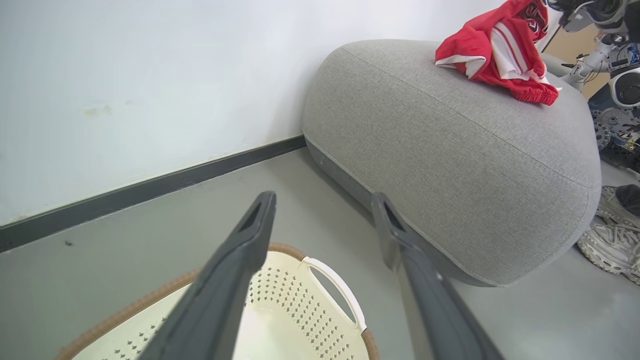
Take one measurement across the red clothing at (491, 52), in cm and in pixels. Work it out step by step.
Actual size: about 16.2 cm
Endpoints: (435, 52), (538, 52)
Size in pixels = 538 - 435 = 103 px
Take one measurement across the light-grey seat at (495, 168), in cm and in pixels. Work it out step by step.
Actual size: about 51.5 cm
Endpoints: (343, 45), (579, 236)
Size in pixels = sqrt((579 - 343)^2 + (236 - 45)^2) = 304 px
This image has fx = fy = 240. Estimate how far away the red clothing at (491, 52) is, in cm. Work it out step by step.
Depth = focal length * actual size / size in pixels = 240 * 16.2 / 103 = 37.7 cm
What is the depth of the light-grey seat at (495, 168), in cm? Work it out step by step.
Depth = focal length * actual size / size in pixels = 240 * 51.5 / 304 = 40.7 cm
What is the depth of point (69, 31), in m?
0.263
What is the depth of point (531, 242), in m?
0.347
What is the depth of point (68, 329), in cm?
30.8
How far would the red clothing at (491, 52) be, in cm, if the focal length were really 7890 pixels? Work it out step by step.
Depth = focal length * actual size / size in pixels = 7890 * 16.2 / 103 = 1241.0 cm
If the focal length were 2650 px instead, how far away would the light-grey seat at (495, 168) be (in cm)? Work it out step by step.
Depth = focal length * actual size / size in pixels = 2650 * 51.5 / 304 = 448.9 cm
